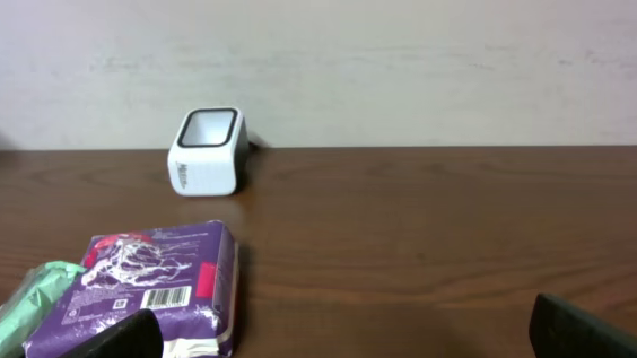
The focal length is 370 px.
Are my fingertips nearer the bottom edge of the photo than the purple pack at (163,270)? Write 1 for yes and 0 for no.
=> 1
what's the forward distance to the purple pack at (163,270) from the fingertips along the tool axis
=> about 16.0 cm
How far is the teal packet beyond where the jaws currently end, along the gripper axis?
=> about 13.9 cm
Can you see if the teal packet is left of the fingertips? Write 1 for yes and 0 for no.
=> 1
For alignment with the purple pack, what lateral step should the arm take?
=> left 13.4 cm
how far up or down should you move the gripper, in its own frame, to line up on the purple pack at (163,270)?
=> down 9.3 cm
